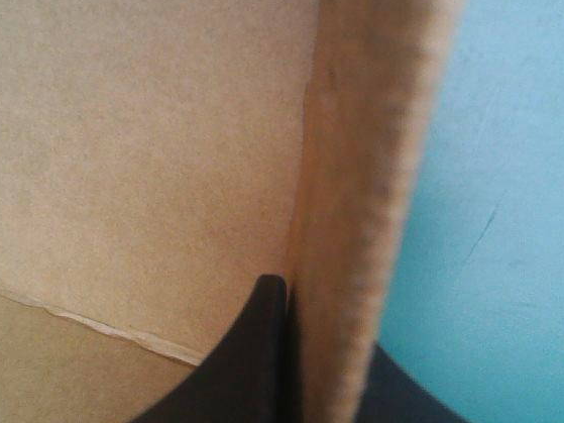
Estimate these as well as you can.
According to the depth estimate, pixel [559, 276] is 245 mm from the camera.
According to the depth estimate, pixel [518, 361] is 253 mm from the camera.
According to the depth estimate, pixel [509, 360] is 253 mm from the camera.
